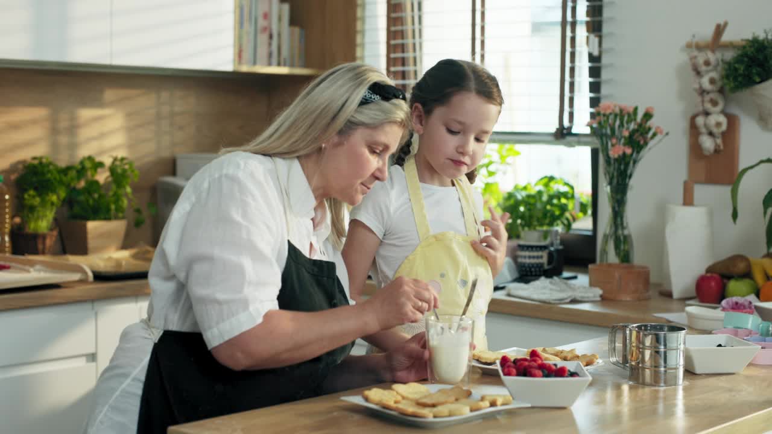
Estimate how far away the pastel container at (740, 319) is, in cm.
201.4
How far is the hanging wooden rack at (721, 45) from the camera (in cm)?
295.7
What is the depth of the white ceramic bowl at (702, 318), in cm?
216.2
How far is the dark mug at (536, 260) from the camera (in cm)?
318.2
